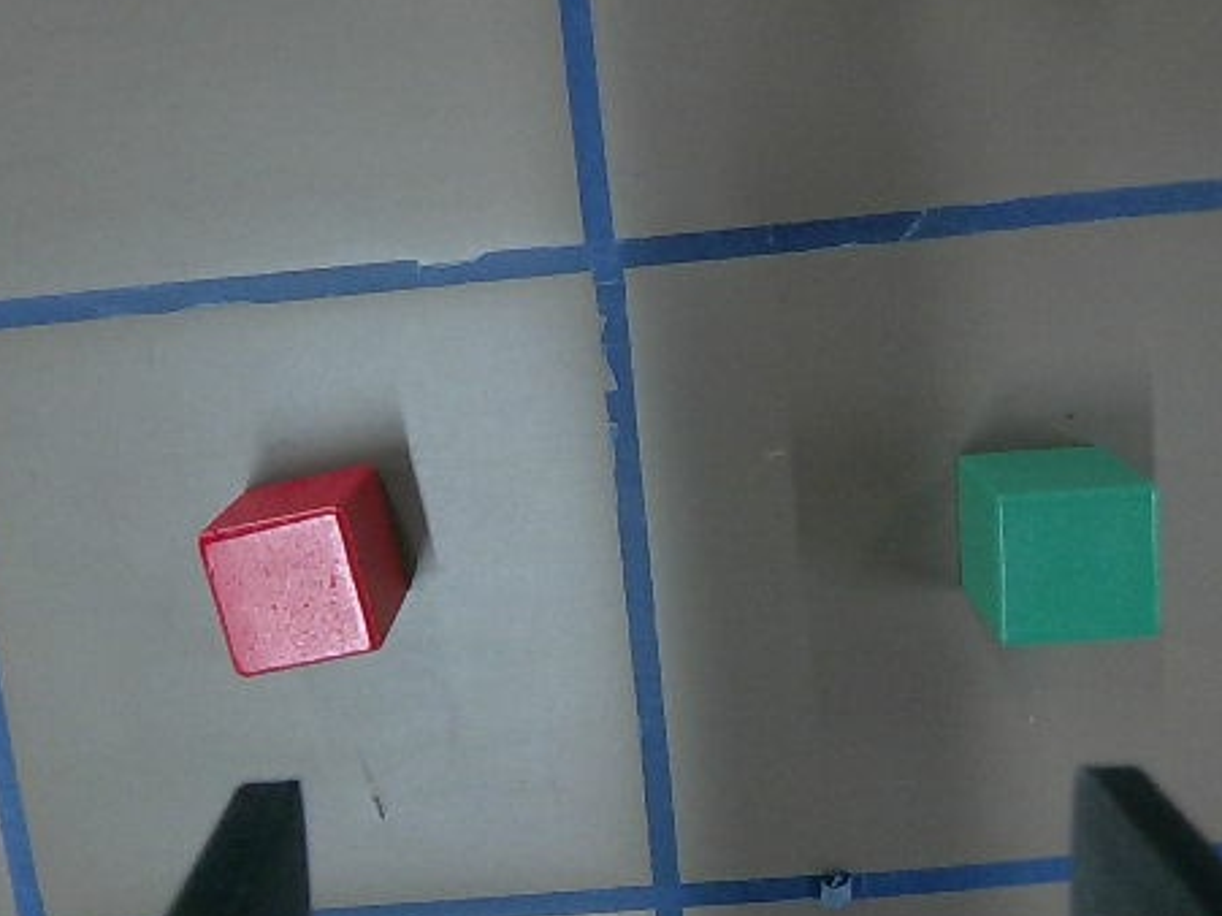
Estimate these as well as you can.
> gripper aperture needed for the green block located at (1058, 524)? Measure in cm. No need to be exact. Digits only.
6
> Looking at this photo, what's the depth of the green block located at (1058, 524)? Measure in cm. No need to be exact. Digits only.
38
